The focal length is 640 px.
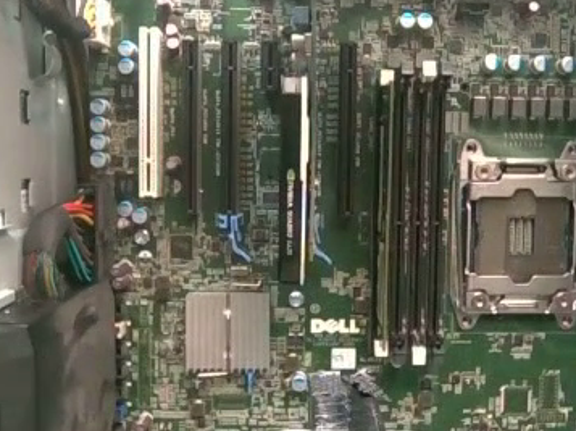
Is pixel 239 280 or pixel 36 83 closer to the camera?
pixel 36 83

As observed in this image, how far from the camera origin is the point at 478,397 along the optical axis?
1.143 feet

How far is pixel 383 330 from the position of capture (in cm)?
33.8

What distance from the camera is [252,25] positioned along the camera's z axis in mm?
332

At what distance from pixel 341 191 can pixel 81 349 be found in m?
0.148

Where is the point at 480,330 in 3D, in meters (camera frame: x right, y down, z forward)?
(0.105, 0.063, 0.345)

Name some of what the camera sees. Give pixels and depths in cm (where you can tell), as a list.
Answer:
- gpu (291, 183)
- CPU socket (518, 225): 33.7 cm
- motherboard (525, 410): 34.9 cm

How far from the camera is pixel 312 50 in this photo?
0.264 m

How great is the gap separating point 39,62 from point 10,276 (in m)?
0.098

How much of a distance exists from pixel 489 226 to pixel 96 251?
0.670ft

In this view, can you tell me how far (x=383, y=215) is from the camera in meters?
0.331

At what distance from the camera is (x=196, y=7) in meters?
0.331

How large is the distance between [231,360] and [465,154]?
167 millimetres

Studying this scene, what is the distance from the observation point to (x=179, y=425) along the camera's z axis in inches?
13.79

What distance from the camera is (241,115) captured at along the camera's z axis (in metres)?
0.335

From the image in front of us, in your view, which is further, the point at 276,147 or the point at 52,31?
the point at 276,147

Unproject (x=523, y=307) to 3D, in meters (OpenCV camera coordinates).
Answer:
(0.127, 0.050, 0.339)

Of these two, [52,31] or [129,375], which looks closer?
[52,31]
